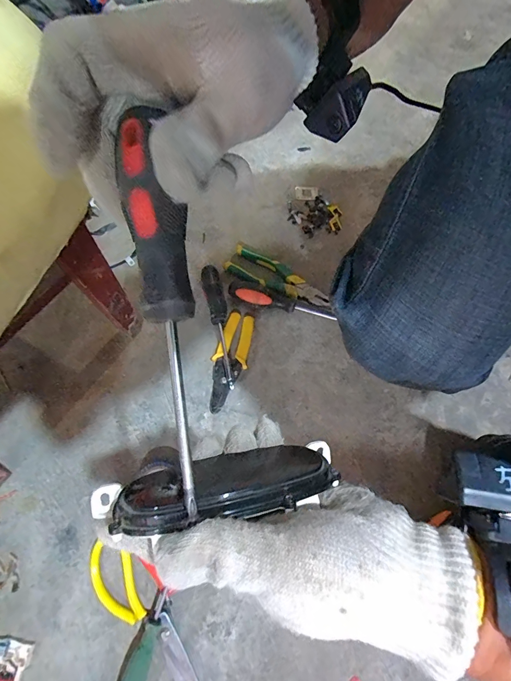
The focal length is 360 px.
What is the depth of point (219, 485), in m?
0.193
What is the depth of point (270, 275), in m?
0.604
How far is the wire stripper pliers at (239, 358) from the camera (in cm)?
55.0
